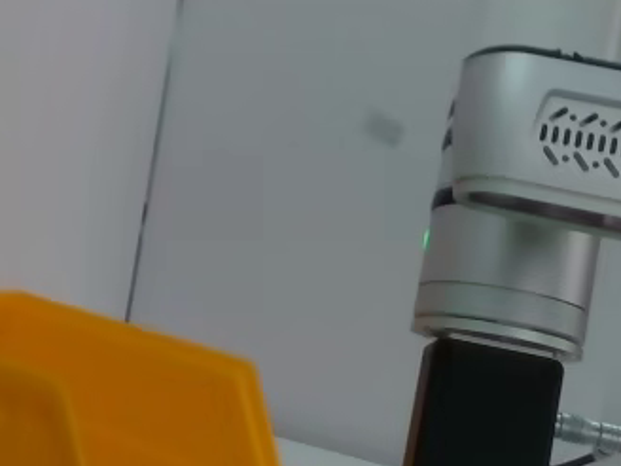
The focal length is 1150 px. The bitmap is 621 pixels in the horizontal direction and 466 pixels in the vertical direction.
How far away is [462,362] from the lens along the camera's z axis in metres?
0.337

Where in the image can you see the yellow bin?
(65, 449)

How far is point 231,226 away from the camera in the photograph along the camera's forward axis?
95.2 cm

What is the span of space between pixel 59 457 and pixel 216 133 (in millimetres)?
512

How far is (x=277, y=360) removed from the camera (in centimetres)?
94.0

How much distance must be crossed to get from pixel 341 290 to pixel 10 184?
281 millimetres

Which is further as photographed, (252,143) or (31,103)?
(252,143)

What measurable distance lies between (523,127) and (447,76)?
0.587 metres

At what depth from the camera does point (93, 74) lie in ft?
2.810

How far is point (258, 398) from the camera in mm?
586

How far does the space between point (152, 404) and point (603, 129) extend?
0.357 metres

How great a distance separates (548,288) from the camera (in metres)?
0.337

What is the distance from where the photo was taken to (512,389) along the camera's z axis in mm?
335

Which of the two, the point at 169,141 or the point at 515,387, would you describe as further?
the point at 169,141

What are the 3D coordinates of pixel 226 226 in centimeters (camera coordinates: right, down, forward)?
(-7.0, -0.6, 95.4)

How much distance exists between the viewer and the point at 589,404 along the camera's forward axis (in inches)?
34.07

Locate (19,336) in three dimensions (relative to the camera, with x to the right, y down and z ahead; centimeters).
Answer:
(-16.8, 6.0, 66.1)
